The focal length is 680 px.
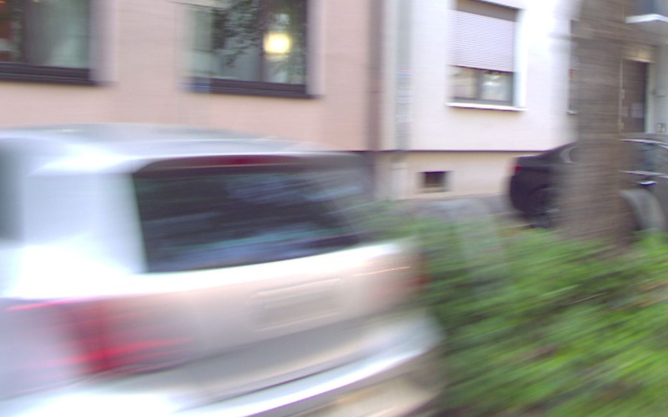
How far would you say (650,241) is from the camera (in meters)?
8.92

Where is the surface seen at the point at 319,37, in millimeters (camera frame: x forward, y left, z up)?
(9952, 217, 2448)

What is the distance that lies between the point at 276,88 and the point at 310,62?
71cm

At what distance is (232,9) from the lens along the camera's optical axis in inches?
542

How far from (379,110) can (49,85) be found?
4925 mm

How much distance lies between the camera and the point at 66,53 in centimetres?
827

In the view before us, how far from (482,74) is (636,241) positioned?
4790mm

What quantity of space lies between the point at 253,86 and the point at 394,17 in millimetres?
2816

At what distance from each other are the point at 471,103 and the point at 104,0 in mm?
6726

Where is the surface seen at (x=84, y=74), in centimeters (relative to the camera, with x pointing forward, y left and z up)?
(804, 297, 154)

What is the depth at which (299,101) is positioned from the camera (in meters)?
9.85

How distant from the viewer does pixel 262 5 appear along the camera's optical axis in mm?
9459

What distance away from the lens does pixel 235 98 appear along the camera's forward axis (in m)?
9.17

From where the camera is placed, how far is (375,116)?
10.6 metres

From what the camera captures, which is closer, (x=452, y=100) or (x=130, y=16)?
(x=130, y=16)

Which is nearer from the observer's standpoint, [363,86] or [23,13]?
[23,13]

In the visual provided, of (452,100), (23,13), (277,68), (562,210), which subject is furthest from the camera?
(452,100)

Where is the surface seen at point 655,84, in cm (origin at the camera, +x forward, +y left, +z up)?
(1784, -860, 319)

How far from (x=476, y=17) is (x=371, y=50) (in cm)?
283

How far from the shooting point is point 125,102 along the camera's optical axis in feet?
27.0

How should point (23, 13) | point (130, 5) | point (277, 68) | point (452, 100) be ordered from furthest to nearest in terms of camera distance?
point (452, 100), point (277, 68), point (130, 5), point (23, 13)

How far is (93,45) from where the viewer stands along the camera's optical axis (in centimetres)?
806

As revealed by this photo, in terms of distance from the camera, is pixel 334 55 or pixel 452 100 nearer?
pixel 334 55
